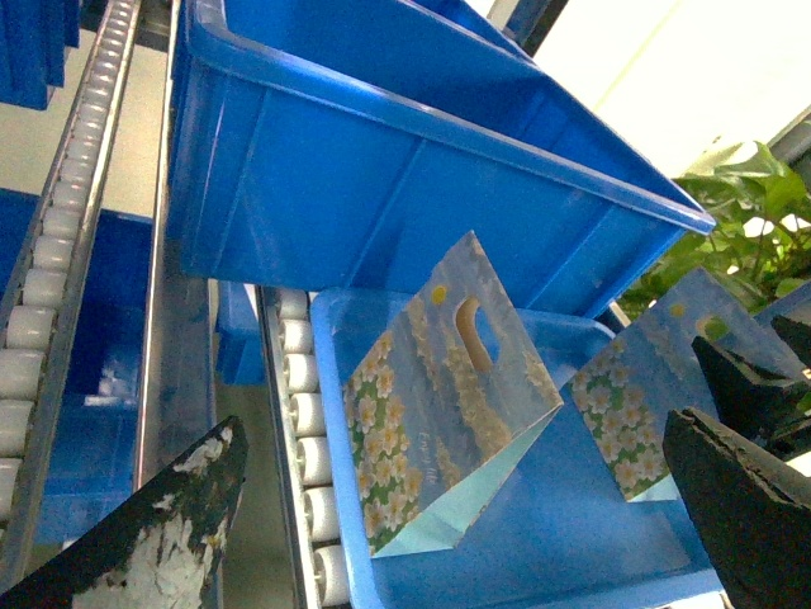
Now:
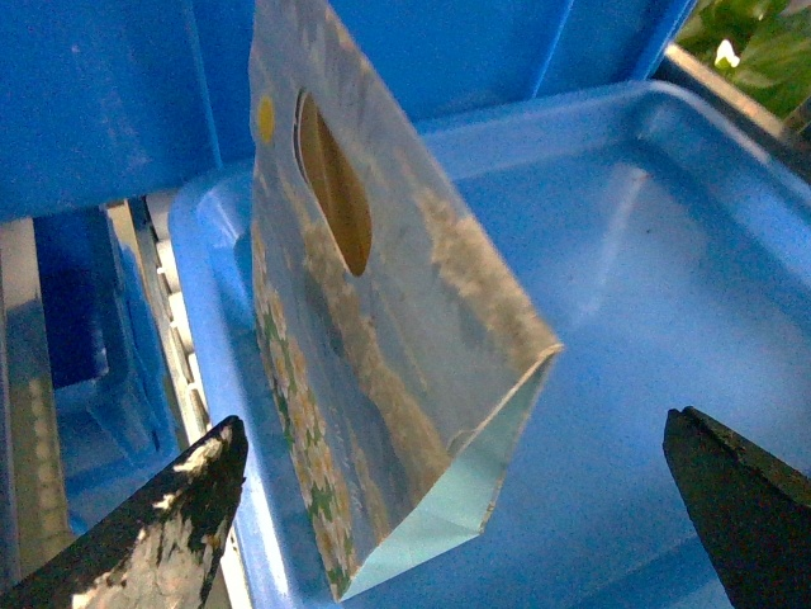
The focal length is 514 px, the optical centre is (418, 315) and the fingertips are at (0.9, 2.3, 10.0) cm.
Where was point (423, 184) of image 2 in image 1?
[527, 349]
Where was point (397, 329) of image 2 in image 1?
[500, 393]
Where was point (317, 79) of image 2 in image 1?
[483, 297]
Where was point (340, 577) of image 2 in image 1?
[384, 536]
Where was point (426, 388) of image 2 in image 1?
[508, 414]
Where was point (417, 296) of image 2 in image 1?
[514, 383]
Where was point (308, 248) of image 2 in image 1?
[449, 355]
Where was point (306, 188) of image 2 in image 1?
[456, 331]
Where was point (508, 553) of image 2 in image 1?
[467, 566]
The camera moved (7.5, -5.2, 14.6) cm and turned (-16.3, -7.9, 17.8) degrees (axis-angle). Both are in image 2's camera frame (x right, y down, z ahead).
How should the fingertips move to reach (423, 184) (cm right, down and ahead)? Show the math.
Same point in image 1: (527, 349)
Lens distortion: small
Without the rotation = (527, 349) rotated by (16.3, 7.9, -17.8) degrees = (590, 152)
Shift in x = 590 - 423 = 167 px
Pixels from centre = 590 - 418 = 172 px
Depth = (focal length × move right - pixels from centre × move ahead) / shift = (514 × 7.5 - 172 × 14.6) / 167 = (3855 - 2511.2) / 167 = 1343.8 / 167 = 8.0 cm
Right of the camera = (x - centre x) × depth / focal length = (423 - 418) × 8.0 / 514 = 0.1 cm
Down from the camera = (y - centre y) × depth / focal length = (184 - 315) × 8.0 / 514 = -2.0 cm
From the fingertips = (right, down, depth) - fingertips = (0.1, -2.0, 8.0) - (0.9, 2.3, 10.0) = (-0.8, -4.3, -2.0) cm
Between the fingers? no
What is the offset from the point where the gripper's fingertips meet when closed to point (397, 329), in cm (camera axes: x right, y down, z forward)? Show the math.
Same point in image 1: (500, 393)
Lens distortion: small
Without the rotation = (500, 393) rotated by (16.3, 7.9, -17.8) degrees = (573, 207)
Shift in x = 573 - 397 = 176 px
Pixels from centre = 573 - 418 = 155 px
Depth = (focal length × move right - pixels from centre × move ahead) / shift = (514 × 7.5 - 155 × 14.6) / 176 = (3855 - 2263) / 176 = 1592 / 176 = 9.0 cm
Right of the camera = (x - centre x) × depth / focal length = (397 - 418) × 9.0 / 514 = -0.4 cm
Down from the camera = (y - centre y) × depth / focal length = (329 - 315) × 9.0 / 514 = 0.2 cm
From the fingertips = (right, down, depth) - fingertips = (-0.4, 0.2, 9.0) - (0.9, 2.3, 10.0) = (-1.3, -2.1, -1.0) cm
Between the fingers? no
